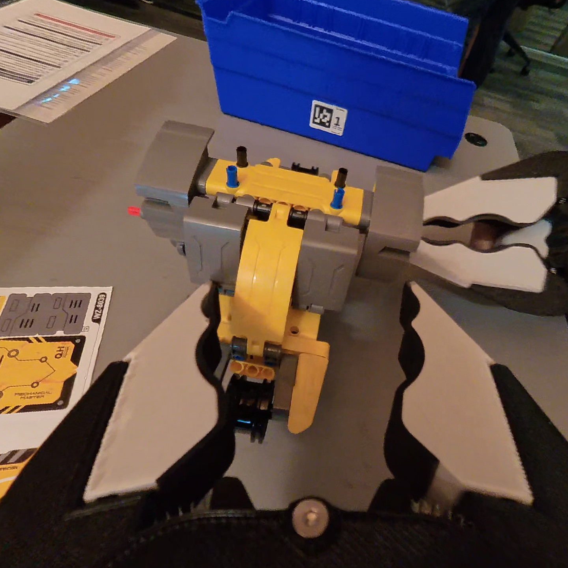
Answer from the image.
Depth estimate for the spot at (496, 136), please. Use centimeters. Number only.
Answer:
47.7
Between the spot at (312, 322) and the spot at (228, 474), which is nearer the lens?
Answer:
spot at (312, 322)
Let me know the depth of the spot at (98, 40). Use centimeters. Number only.
Answer:
51.0
Depth estimate for the spot at (42, 100), please. Use centimeters. Number only.
Answer:
40.4
How far does the camera sit from the spot at (82, 250), in centimeters? Number only.
Answer:
28.0
Quick sanity check: the spot at (547, 192) more than 30 cm out from the camera? (Y/N)
Answer:
N
Please give distance of the spot at (496, 136) from the spot at (228, 474). Use centimeters. Number only.
Answer:
57.2
